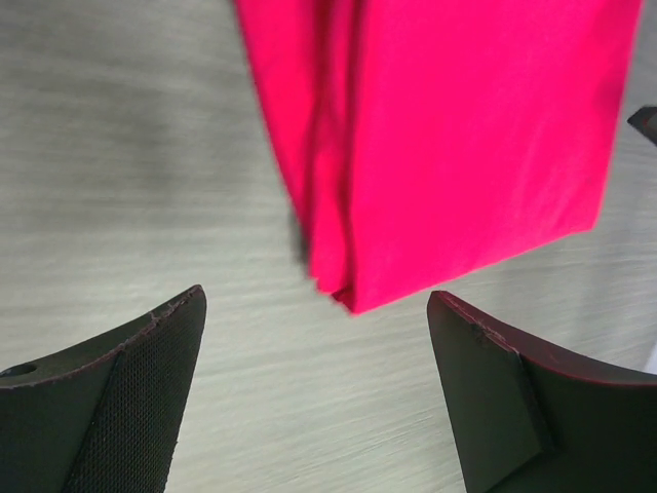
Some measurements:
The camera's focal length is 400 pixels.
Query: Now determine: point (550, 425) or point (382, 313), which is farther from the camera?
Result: point (382, 313)
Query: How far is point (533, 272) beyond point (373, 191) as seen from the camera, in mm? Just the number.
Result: 155
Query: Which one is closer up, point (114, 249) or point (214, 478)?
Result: point (114, 249)
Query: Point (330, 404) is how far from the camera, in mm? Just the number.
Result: 289
